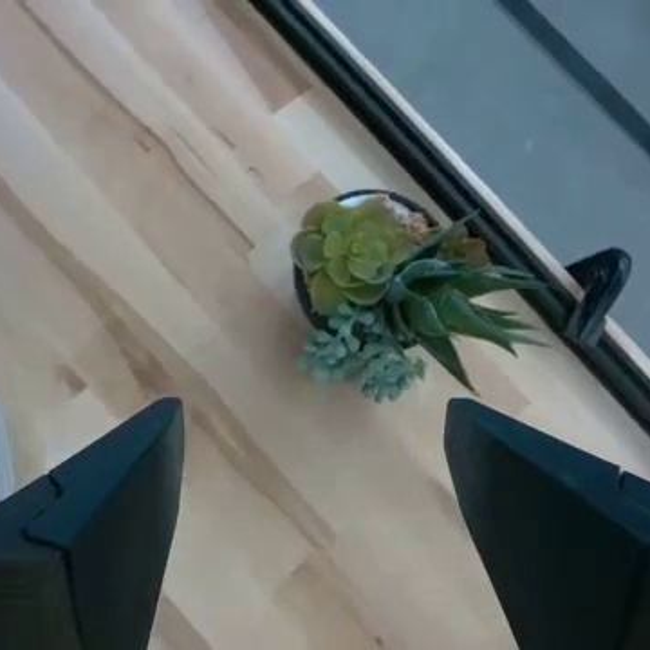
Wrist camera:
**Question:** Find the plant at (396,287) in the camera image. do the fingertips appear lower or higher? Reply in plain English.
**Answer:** In the camera image, the fingertips appear lower than the plant at (396,287).

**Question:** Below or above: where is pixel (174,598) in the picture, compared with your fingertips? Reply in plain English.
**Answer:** In the picture, pixel (174,598) is below the fingertips.

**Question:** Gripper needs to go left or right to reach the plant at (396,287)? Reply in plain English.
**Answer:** The answer is right.

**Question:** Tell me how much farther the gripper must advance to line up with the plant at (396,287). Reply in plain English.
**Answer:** About 215 millimetres along the axis.

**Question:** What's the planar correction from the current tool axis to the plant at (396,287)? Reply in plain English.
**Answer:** Move the gripper 55 millimetres to the right and 42 millimetres down.

